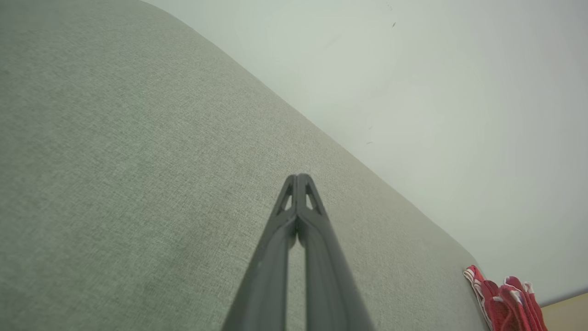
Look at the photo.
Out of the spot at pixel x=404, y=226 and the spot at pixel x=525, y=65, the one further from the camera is the spot at pixel x=525, y=65.
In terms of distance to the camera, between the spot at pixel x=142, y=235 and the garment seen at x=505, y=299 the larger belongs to the garment seen at x=505, y=299.
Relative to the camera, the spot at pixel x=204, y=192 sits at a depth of 7.5 in.
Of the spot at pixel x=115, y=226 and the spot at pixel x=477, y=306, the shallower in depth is the spot at pixel x=115, y=226.
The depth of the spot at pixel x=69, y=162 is 5.6 in.
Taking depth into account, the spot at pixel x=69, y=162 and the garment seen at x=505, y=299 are 23.8 in apart.
